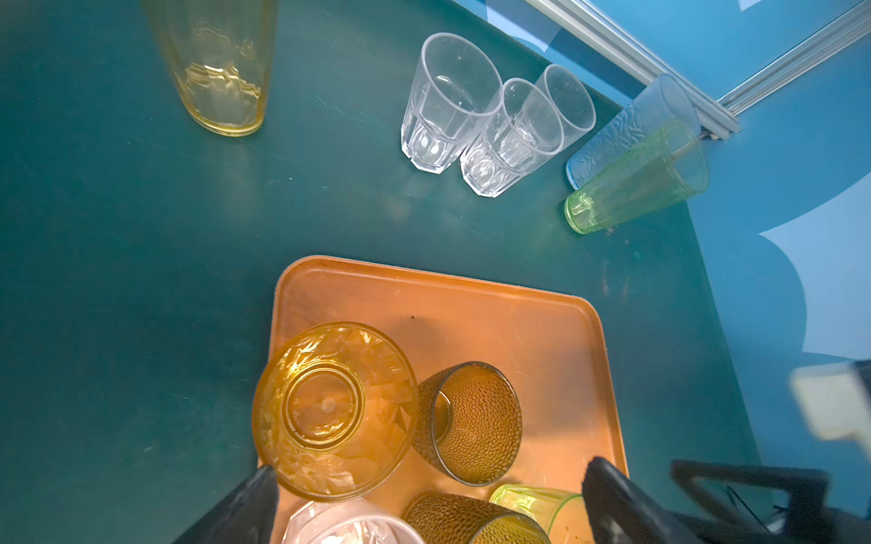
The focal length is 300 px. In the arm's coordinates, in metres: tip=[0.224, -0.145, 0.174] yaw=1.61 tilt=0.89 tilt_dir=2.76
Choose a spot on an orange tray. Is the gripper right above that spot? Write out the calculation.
Orange tray: pixel (452, 320)
Going straight down, the gripper lands at: (331, 438)
Error right in the image ≈ 0.107 m
Error up in the image ≈ 0.096 m
Image right, in the arm's axes = (cos(yaw), sin(yaw)) = (cos(1.61), sin(1.61)) = (-0.039, 0.999)
Image up, in the arm's axes = (-sin(yaw), cos(yaw)) = (-0.999, -0.039)
Move = error right · image right + error up · image up = 0.107 · (-0.039, 0.999) + 0.096 · (-0.999, -0.039) = (-0.100, 0.103) m
New position = tip + move = (0.224, -0.145) + (-0.100, 0.103) = (0.124, -0.042) m
Distance to move = √((-0.100)² + 0.103²) = 0.144 m
Lined up (within 0.02 m)? 0.144 ≥ 0.02, so no
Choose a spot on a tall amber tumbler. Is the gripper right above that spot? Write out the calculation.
Tall amber tumbler: pixel (216, 36)
Going straight down, the gripper lands at: (331, 438)
Error right in the image ≈ -0.101 m
Error up in the image ≈ 0.213 m
Image right, in the arm's axes = (cos(yaw), sin(yaw)) = (cos(1.61), sin(1.61)) = (-0.039, 0.999)
Image up, in the arm's axes = (-sin(yaw), cos(yaw)) = (-0.999, -0.039)
Move = error right · image right + error up · image up = -0.101 · (-0.039, 0.999) + 0.213 · (-0.999, -0.039) = (-0.209, -0.109) m
New position = tip + move = (0.224, -0.145) + (-0.209, -0.109) = (0.015, -0.254) m
Distance to move = √((-0.209)² + (-0.109)²) = 0.236 m
Lined up (within 0.02 m)? 0.236 ≥ 0.02, so no
